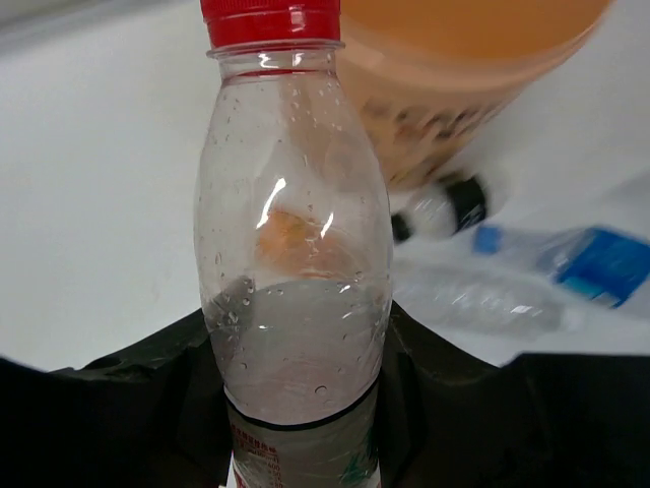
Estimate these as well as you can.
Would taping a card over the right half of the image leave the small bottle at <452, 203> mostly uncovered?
no
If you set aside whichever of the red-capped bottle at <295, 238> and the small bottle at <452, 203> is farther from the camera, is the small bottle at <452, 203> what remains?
no
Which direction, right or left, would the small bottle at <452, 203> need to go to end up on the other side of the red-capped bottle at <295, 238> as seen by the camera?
left
